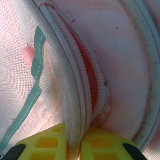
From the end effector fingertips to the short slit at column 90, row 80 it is 4.1 centimetres.
